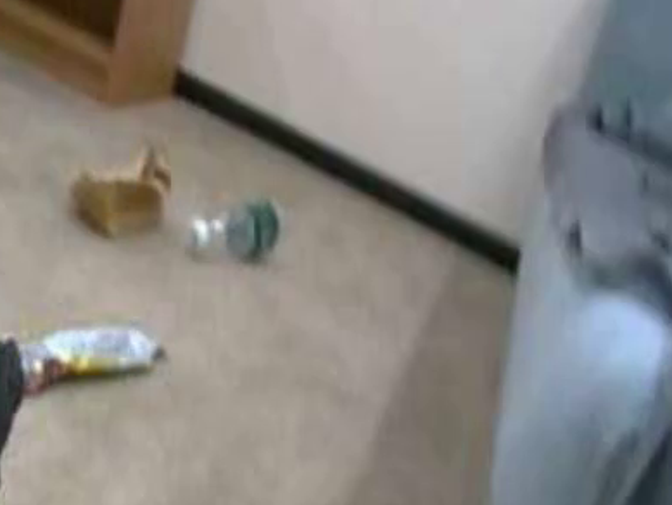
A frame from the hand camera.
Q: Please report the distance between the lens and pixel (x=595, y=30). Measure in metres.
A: approx. 1.747 metres
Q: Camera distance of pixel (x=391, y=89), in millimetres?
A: approx. 1848 millimetres
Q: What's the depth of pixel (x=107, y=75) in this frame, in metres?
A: approx. 1.627 metres
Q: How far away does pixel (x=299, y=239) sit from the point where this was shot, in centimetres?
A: approx. 143.0 centimetres
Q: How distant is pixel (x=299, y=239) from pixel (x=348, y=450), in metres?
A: approx. 0.553 metres
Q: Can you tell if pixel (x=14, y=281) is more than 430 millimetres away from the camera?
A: yes
